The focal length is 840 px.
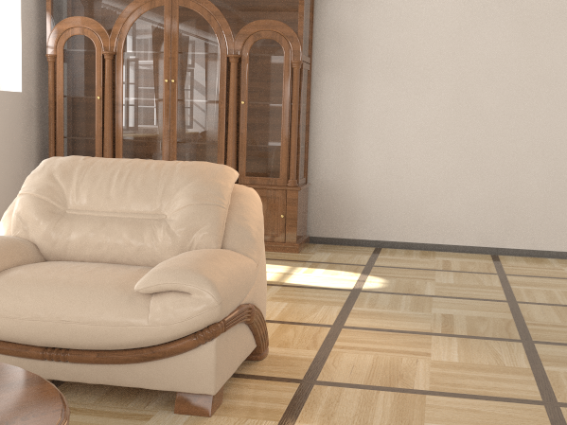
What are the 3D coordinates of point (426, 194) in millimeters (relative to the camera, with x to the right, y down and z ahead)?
(1252, -157, 7341)

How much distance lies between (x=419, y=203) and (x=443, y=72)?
44.8 inches

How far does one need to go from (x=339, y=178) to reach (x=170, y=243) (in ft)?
13.2

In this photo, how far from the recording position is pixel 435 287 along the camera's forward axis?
5.73 metres

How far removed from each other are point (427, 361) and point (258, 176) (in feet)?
11.1

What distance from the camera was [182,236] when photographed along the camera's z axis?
3.58 m

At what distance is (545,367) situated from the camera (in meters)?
3.89

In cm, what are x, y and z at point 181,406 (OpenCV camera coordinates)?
(-38, 73, 313)

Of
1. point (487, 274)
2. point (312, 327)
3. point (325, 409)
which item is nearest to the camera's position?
point (325, 409)

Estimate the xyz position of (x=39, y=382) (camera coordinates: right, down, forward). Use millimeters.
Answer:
(-647, 452, 2221)

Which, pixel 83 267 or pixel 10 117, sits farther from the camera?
pixel 10 117

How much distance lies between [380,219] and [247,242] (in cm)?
389

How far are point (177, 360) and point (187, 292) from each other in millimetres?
270

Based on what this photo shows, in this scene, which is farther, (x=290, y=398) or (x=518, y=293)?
(x=518, y=293)

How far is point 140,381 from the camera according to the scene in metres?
3.16

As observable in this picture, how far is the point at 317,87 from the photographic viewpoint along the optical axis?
24.4 ft

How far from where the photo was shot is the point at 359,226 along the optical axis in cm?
748

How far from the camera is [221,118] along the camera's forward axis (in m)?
7.04

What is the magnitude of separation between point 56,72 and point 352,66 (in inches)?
101

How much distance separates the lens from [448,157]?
7276mm

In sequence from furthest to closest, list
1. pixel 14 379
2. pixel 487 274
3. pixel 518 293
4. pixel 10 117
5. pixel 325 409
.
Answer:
pixel 10 117 > pixel 487 274 > pixel 518 293 > pixel 325 409 > pixel 14 379

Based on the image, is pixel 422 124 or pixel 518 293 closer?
pixel 518 293

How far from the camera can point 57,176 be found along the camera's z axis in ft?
12.5
